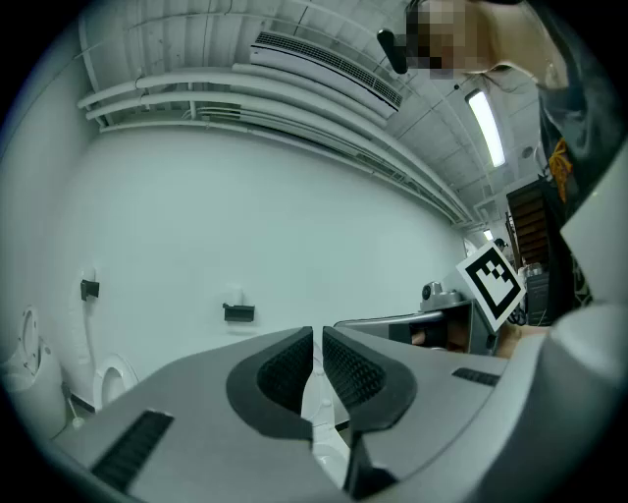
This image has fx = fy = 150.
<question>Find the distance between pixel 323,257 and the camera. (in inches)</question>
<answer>about 43.9 inches</answer>
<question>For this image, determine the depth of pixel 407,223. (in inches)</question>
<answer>about 68.5 inches</answer>
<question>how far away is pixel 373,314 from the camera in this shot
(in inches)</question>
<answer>about 46.7 inches</answer>
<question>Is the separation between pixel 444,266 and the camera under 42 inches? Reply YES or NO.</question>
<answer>NO</answer>
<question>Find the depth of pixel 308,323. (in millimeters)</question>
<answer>about 951 millimeters</answer>
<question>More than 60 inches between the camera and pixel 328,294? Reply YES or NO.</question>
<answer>NO</answer>
